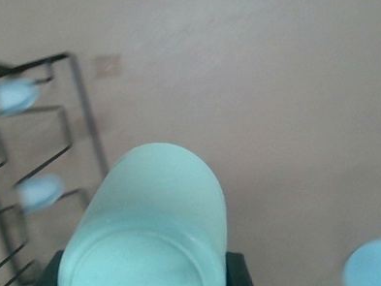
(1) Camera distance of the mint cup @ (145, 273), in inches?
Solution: 4.6in
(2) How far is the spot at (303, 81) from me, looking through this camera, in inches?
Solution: 15.1in
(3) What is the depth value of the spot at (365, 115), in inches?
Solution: 15.2in
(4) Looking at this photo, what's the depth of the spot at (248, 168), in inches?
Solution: 15.5in
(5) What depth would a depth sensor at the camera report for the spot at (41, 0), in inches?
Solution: 15.0in
